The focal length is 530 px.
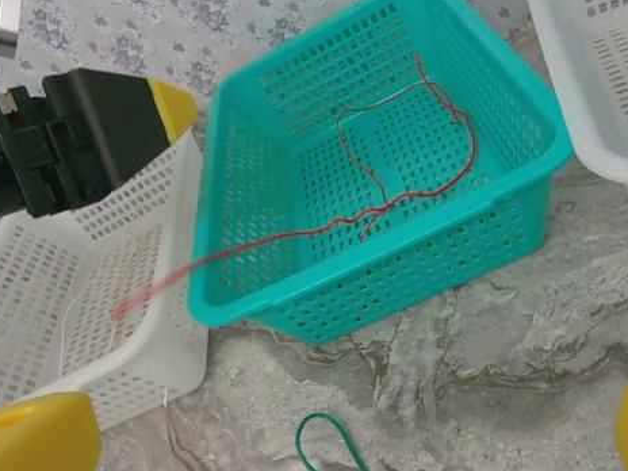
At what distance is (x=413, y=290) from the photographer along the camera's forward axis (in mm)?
366

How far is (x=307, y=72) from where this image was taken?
57.1 centimetres

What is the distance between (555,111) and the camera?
29.2cm

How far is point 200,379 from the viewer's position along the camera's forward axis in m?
0.437

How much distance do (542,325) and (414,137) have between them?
0.245m

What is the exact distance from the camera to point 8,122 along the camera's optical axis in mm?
259

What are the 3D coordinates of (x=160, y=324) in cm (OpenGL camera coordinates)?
(-10.2, -5.9, -36.3)

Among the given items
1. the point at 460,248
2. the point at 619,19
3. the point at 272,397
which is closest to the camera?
the point at 460,248

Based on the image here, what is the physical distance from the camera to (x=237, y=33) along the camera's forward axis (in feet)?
1.951

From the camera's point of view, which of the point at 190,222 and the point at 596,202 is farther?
the point at 190,222

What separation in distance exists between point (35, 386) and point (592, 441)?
19.47 inches

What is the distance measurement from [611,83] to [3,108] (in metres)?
0.435

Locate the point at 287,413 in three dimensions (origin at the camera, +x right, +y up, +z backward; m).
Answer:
(-0.019, -0.127, -0.386)

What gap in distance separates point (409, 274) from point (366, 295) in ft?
0.110

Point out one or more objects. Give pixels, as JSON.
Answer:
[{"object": "red cable", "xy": [390, 199]}]

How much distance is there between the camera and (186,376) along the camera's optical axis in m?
0.421

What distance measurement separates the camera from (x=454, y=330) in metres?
0.359

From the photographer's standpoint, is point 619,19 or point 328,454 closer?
point 328,454
